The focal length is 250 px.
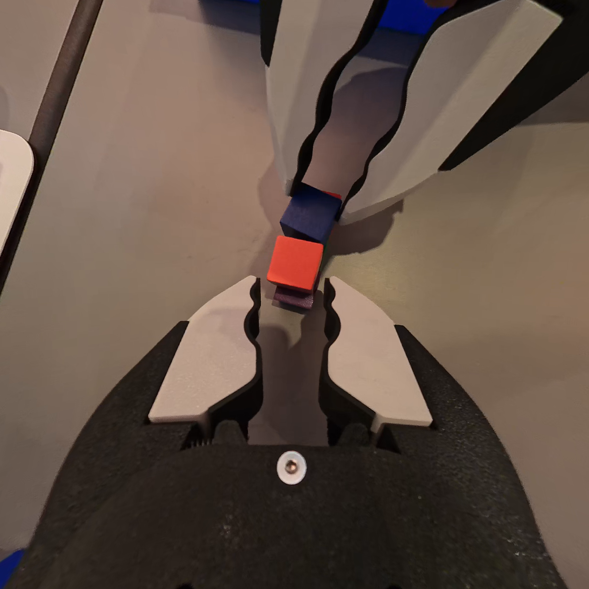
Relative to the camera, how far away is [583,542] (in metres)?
0.15

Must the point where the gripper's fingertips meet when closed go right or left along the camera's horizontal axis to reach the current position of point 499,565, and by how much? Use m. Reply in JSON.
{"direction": "right", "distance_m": 0.033}

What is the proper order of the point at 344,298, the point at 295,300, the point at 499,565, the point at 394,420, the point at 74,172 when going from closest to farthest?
1. the point at 499,565
2. the point at 394,420
3. the point at 344,298
4. the point at 295,300
5. the point at 74,172

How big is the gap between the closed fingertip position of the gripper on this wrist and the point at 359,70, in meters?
0.18

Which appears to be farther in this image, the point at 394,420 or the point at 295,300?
the point at 295,300

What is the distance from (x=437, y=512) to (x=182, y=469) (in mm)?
48

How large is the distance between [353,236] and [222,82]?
163mm

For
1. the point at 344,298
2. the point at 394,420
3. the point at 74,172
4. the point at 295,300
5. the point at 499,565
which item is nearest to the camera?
the point at 499,565

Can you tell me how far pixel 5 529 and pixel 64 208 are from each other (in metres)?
0.24

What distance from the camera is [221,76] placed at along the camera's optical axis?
0.648 feet

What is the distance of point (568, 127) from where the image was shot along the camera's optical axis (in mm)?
173

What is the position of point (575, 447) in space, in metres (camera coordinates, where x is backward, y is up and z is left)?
(-0.157, -0.097, -0.178)

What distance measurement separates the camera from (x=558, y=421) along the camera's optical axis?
6.24 inches

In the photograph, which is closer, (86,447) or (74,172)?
(86,447)

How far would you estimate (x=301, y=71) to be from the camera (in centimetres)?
8.7

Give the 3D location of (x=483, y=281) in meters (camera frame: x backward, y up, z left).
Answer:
(-0.170, 0.009, -0.130)

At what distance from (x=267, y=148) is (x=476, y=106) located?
0.484ft

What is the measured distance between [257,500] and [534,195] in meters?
0.24

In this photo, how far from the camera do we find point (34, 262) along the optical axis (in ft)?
0.65

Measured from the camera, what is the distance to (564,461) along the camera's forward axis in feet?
0.51

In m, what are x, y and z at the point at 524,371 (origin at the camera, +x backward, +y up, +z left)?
(-0.163, -0.051, -0.151)

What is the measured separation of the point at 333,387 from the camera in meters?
0.07

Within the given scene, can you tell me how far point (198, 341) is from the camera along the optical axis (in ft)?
0.28

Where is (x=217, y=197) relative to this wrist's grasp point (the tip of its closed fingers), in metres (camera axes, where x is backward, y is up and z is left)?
(-0.046, 0.067, 0.058)

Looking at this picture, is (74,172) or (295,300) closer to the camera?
(295,300)

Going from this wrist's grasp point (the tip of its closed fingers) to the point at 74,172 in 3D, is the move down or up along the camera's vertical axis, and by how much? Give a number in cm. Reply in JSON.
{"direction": "up", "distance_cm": 9.1}

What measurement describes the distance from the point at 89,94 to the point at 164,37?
79mm
